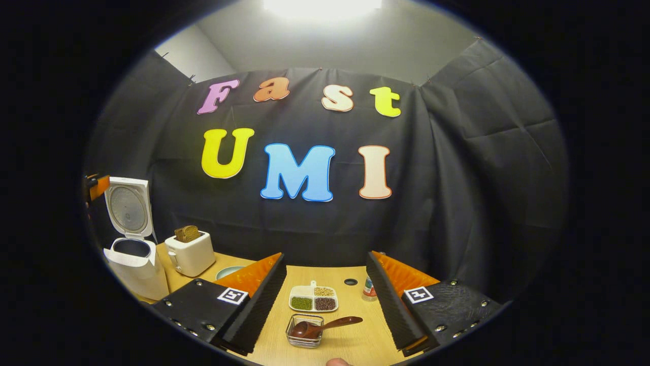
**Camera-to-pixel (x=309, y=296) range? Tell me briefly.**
It's about 43.0 cm away.

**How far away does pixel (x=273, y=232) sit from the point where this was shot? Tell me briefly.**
75.2 cm.

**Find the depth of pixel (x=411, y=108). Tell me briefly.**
The camera is 84.7 cm from pixel (x=411, y=108).

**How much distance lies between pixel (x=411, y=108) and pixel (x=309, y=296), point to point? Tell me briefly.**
Just about 123.8 cm.

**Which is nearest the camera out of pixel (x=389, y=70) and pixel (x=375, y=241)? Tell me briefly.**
Pixel (x=375, y=241) is the nearer one.

